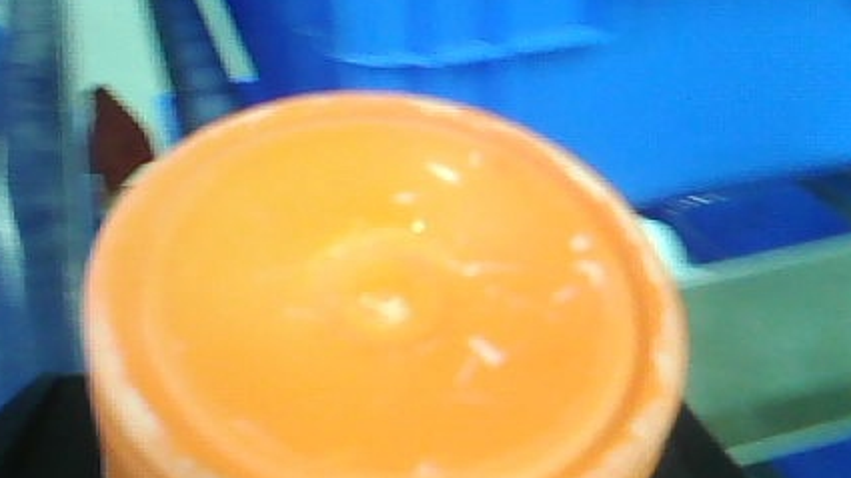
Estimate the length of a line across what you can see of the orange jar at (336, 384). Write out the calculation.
Actual size ~ 4.9 cm
Endpoints: (91, 384), (683, 384)
Size in pixels = 683 - 91 = 592 px
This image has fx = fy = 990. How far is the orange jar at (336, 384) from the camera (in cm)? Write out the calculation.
Distance from the camera = focal length * actual size / size in pixels = 990 * 4.9 / 592 = 8.2 cm
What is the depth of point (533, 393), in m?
0.08
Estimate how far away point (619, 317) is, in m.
0.08
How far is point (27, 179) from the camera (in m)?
0.40
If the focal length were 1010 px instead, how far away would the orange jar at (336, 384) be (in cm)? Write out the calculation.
Distance from the camera = focal length * actual size / size in pixels = 1010 * 4.9 / 592 = 8.4 cm
